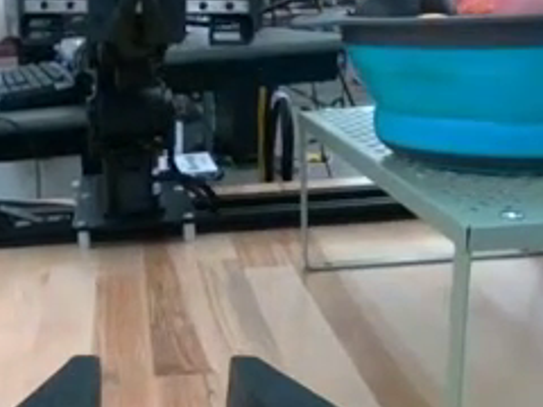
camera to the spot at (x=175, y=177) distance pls 795mm
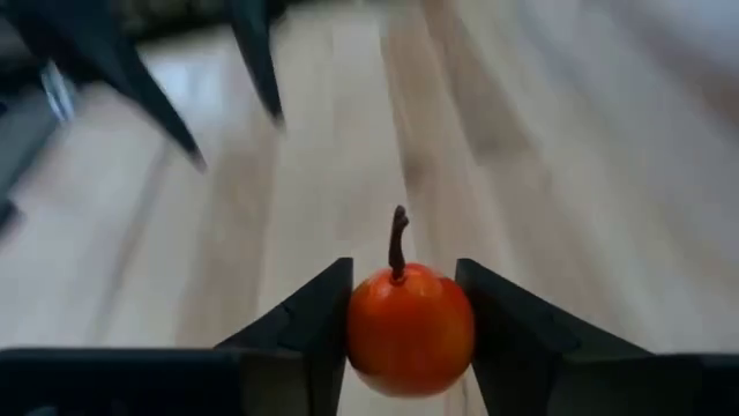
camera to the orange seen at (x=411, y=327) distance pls 77mm
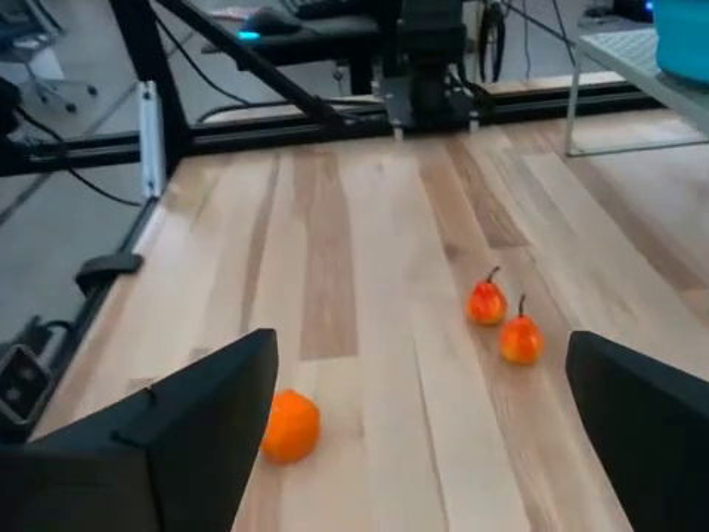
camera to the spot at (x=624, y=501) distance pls 84mm
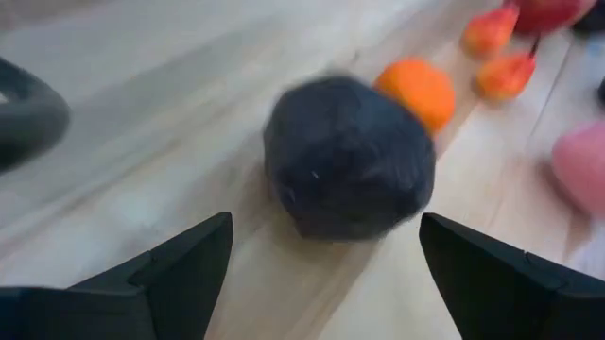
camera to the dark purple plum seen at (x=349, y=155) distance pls 90mm
